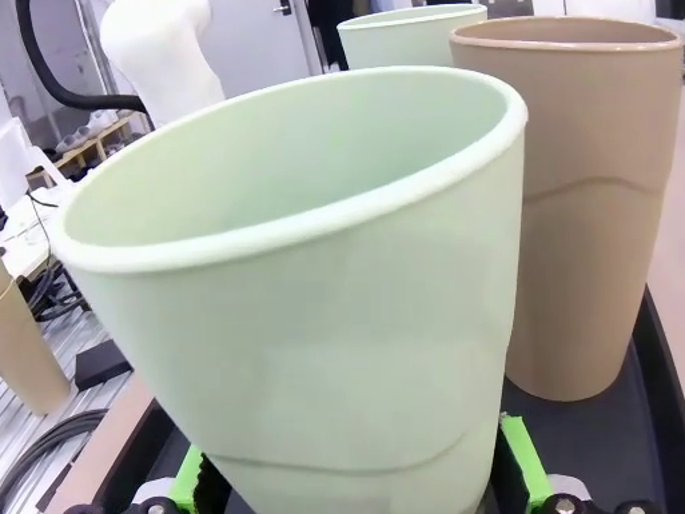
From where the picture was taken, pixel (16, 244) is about 82.2 cm away.
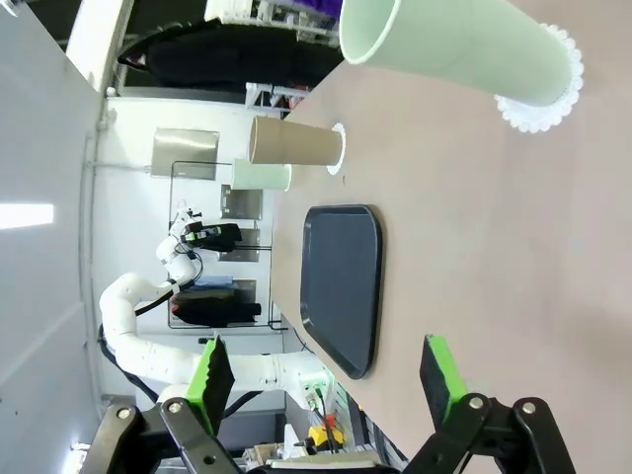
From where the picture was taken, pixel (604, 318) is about 18.1 cm away.
